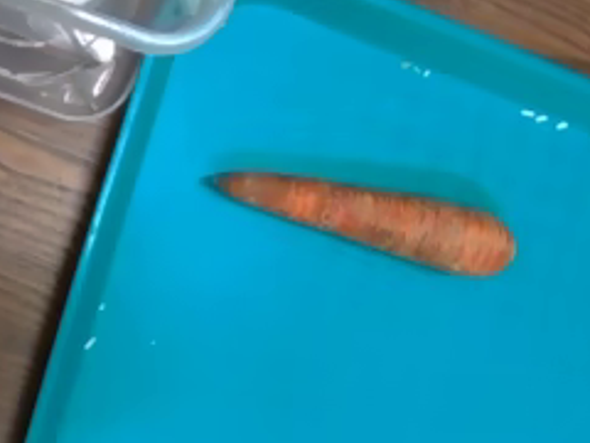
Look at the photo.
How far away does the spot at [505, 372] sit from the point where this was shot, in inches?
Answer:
14.6 in
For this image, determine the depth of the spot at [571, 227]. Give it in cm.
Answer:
38.2 cm
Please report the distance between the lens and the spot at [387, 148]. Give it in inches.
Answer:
13.6 in
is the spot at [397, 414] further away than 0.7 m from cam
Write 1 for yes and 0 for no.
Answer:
0
